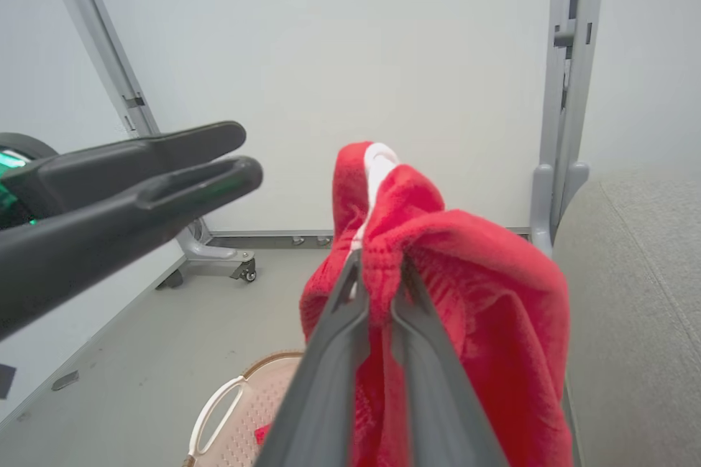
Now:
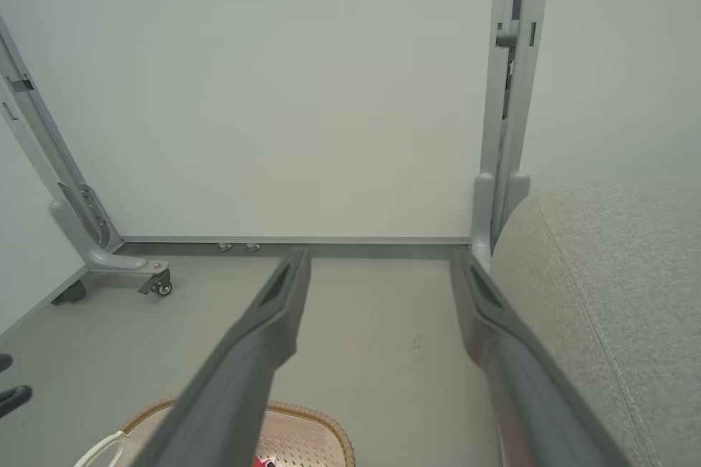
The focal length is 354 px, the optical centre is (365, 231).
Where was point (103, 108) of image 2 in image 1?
[201, 119]
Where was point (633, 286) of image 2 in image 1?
[688, 240]
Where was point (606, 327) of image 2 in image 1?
[664, 272]
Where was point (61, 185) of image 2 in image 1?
hidden
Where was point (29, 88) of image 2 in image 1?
[141, 104]
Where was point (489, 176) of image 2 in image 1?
[549, 167]
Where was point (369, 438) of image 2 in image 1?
hidden
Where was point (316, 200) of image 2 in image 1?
hidden
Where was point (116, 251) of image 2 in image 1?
[207, 243]
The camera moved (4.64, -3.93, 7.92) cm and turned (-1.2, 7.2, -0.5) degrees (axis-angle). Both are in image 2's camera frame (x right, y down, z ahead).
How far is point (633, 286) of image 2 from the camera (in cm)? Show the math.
Same point in image 1: (688, 240)
Lens distortion: too large to triangulate
Depth ≈ 27.3 cm
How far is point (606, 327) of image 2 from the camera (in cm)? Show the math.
Same point in image 1: (664, 272)
Lens distortion: too large to triangulate
Depth ≈ 25.9 cm
